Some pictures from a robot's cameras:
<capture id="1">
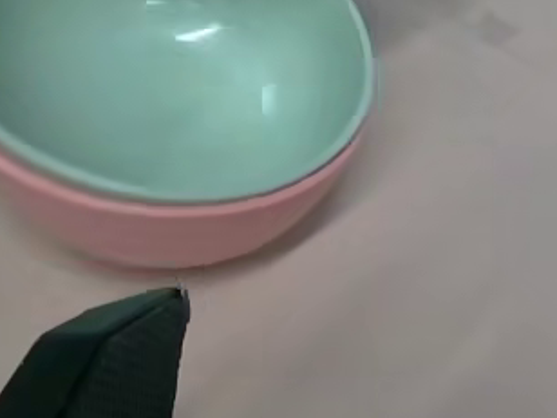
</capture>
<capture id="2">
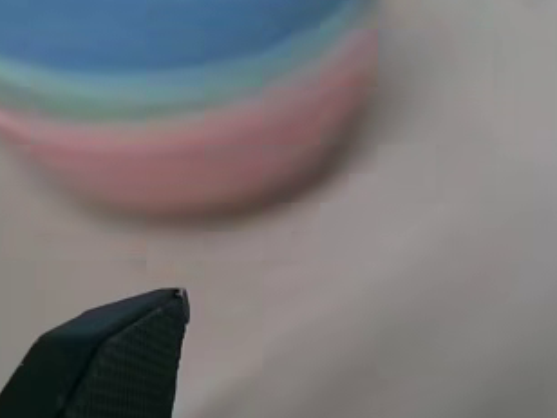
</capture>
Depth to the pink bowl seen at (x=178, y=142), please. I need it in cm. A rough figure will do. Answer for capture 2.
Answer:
Looks like 20 cm.
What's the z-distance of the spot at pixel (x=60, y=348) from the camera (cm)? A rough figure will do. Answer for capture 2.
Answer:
Somewhere near 8 cm.
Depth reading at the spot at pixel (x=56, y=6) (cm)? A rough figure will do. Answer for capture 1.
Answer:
Estimated at 27 cm.
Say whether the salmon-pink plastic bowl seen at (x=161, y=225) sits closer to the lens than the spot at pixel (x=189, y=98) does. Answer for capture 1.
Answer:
yep
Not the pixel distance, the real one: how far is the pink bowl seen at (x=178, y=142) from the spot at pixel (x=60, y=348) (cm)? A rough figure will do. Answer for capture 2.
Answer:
13 cm or so.
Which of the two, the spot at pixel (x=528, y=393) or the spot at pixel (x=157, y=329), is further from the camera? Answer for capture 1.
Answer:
The spot at pixel (x=528, y=393), by depth.
